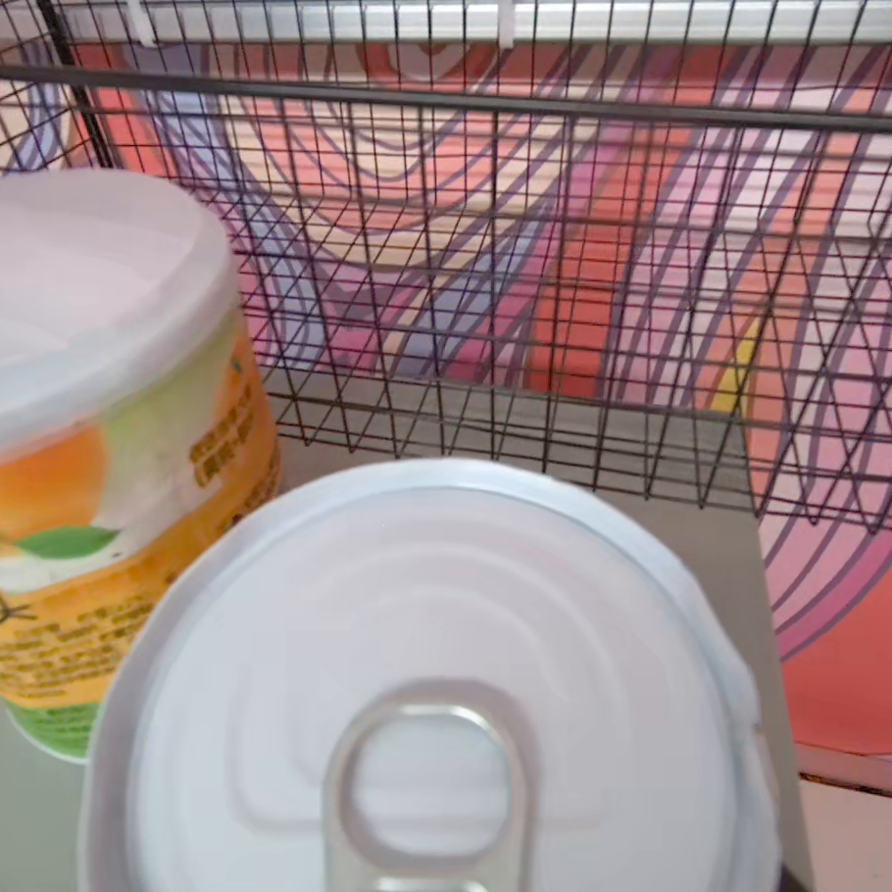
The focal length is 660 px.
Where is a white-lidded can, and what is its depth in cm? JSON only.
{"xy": [432, 807], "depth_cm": 7.0}
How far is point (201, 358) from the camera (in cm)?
10.6
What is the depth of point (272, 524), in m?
0.099
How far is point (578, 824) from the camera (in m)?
0.068
